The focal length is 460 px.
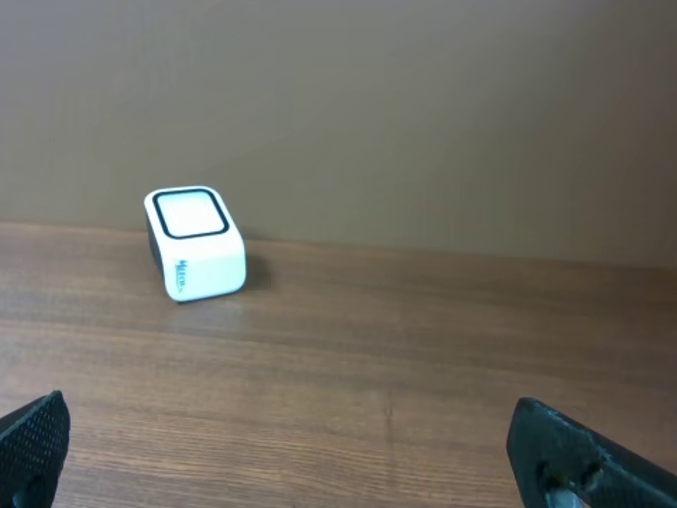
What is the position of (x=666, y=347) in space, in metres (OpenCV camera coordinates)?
(0.322, 0.093, 0.487)

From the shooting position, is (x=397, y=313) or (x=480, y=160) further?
(x=480, y=160)

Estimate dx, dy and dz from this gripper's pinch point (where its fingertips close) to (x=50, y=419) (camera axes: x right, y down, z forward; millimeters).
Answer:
(-45, -3, -12)

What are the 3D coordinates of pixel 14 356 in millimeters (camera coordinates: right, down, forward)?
(-278, 88, 363)

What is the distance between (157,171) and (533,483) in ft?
1.916

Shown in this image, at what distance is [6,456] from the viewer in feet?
0.226

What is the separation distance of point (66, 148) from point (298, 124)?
30.8 cm

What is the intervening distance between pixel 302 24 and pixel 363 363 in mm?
372

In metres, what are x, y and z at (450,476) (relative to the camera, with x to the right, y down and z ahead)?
(0.073, 0.148, 0.313)

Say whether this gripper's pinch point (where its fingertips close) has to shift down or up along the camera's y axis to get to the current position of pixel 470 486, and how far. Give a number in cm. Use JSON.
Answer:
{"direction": "down", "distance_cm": 11.7}

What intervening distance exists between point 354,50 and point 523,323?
352mm

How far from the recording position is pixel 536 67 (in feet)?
1.756

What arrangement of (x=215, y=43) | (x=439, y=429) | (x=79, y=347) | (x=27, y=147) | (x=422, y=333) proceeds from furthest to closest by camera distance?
1. (x=27, y=147)
2. (x=215, y=43)
3. (x=422, y=333)
4. (x=79, y=347)
5. (x=439, y=429)

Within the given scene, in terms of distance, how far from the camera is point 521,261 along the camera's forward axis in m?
0.642

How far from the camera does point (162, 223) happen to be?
0.466 m

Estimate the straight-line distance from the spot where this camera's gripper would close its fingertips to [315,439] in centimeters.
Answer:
25.1

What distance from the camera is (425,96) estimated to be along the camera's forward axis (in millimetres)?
548

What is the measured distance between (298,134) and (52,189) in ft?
1.144

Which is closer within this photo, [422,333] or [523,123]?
[422,333]

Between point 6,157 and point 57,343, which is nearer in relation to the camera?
point 57,343

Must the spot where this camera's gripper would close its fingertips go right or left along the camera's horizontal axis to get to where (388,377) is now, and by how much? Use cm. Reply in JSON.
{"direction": "right", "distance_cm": 5.2}

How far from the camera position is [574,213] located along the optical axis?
2.031 feet

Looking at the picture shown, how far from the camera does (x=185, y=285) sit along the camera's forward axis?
459mm

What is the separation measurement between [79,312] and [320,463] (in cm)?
28.6

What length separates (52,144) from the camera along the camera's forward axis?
1.842 ft

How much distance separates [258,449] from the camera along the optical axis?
311mm

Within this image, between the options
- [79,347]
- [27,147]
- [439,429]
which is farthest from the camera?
[27,147]
